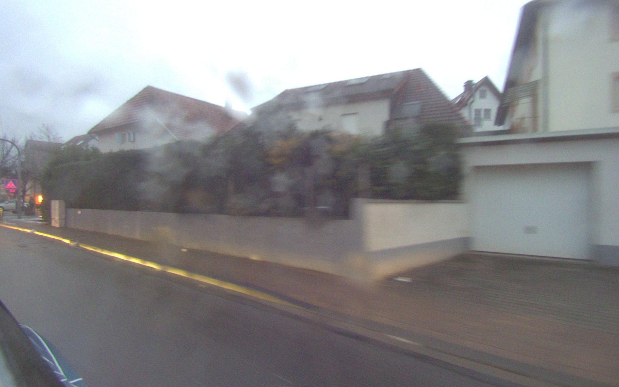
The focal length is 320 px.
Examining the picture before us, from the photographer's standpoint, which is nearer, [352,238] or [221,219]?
[352,238]

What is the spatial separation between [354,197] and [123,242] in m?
9.53

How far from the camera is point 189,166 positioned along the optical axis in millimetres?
8851

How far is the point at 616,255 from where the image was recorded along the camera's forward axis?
254 inches

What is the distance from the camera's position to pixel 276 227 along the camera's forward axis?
6.80 meters

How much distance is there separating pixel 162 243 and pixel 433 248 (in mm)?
7859

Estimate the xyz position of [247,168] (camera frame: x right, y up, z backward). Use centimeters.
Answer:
(-154, 62, -871)

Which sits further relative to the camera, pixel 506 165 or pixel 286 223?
pixel 506 165

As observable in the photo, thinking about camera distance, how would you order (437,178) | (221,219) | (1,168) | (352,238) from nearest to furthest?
(352,238)
(437,178)
(221,219)
(1,168)

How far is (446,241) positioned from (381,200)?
2.54m

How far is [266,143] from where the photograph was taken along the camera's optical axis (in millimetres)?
9357

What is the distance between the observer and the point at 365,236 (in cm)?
534

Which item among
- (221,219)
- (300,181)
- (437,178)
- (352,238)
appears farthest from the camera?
(221,219)

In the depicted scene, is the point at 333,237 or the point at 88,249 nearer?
the point at 333,237

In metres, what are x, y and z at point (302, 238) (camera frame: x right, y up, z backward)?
(-0.04, -0.88, -6.33)

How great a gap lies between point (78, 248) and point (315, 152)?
8.42 metres

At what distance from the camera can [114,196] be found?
12.4 meters

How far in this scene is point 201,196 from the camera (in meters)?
8.81

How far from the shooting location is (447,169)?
7.00 metres

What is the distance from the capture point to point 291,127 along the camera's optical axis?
9.53 metres

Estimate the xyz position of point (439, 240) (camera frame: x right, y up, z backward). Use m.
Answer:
(2.88, -1.00, -6.86)

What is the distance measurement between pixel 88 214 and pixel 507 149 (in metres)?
16.4

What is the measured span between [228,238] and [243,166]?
6.20 feet
